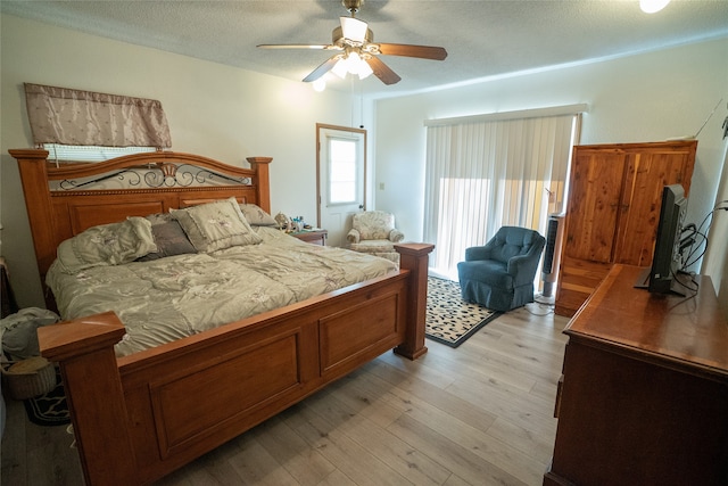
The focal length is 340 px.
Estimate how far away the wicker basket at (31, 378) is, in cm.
215.0
